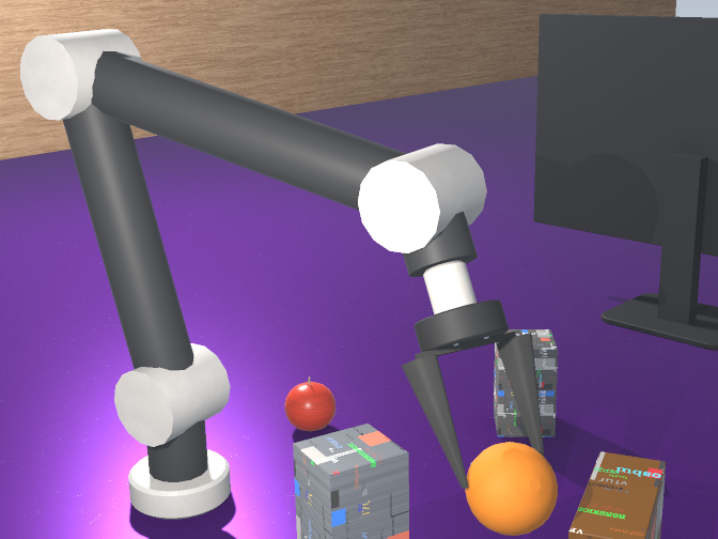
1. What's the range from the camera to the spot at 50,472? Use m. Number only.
1.3
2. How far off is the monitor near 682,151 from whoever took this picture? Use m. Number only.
1.6
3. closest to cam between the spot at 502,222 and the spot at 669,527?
spot at 669,527
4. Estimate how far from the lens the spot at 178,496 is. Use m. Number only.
1.1
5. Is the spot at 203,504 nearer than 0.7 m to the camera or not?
no
